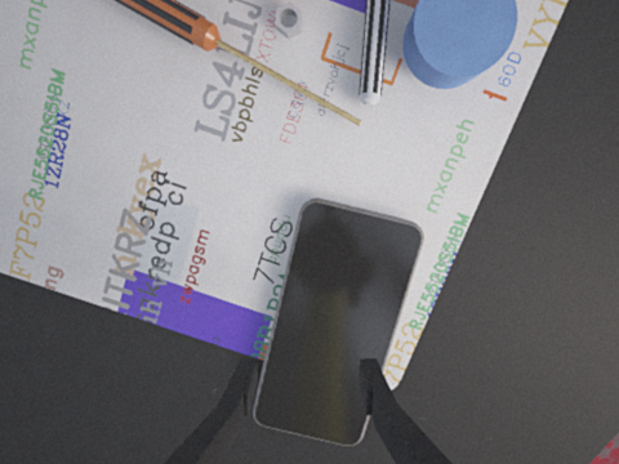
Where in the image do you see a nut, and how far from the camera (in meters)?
[285, 12], 0.170 meters

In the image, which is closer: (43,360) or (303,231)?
(303,231)

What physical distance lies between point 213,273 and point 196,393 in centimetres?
8.3

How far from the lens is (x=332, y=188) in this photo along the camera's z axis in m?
0.188

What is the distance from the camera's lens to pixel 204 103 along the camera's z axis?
18.4 centimetres

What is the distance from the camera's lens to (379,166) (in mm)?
185

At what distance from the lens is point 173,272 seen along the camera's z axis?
0.202 metres

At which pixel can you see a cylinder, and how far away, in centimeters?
[458, 34], 15.0 centimeters

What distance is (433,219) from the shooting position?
18.8 centimetres

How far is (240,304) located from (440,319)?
12.1 centimetres

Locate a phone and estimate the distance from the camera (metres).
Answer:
(334, 319), 0.193 metres

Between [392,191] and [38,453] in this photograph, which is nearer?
[392,191]

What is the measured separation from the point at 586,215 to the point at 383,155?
0.119 metres

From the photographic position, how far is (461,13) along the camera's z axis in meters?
0.149

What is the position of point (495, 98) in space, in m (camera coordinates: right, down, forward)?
(0.099, -0.070, 0.175)

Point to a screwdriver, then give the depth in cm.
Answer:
[196,31], 16.5 cm

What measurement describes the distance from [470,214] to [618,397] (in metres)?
0.151

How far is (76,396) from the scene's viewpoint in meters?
0.222

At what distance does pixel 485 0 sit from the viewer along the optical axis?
147mm

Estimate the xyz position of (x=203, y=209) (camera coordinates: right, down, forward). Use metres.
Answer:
(-0.061, -0.013, 0.194)
